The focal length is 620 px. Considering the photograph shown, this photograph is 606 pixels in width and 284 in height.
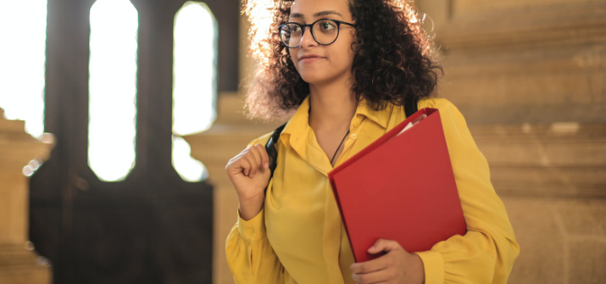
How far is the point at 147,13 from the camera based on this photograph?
683 centimetres

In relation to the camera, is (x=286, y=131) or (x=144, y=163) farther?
(x=144, y=163)

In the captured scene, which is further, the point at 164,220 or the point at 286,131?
the point at 164,220

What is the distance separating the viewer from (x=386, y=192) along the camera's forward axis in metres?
1.23

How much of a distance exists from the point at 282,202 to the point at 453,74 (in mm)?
1332

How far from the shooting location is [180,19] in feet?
23.3

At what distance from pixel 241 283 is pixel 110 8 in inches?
221

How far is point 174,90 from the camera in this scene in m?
7.12

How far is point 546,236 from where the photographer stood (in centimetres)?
231

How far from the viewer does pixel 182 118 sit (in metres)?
7.20

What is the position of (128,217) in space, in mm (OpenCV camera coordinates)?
(-1874, 809, 6701)

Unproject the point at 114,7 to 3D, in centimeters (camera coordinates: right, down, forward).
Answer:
(-201, -144, 667)

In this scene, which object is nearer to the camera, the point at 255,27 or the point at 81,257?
the point at 255,27

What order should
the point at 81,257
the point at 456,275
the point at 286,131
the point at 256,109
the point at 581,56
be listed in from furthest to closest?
the point at 81,257 → the point at 581,56 → the point at 256,109 → the point at 286,131 → the point at 456,275

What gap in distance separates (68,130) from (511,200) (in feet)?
16.5

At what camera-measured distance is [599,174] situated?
2.16 m

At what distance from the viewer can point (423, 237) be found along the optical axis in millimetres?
1314

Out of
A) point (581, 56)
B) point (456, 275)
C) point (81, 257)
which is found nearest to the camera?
point (456, 275)

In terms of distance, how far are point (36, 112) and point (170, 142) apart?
144 cm

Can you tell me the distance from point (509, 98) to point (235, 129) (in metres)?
1.43

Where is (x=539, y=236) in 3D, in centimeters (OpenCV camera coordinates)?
(88, 35, 232)

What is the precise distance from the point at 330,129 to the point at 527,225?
1103mm

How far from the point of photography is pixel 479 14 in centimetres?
258
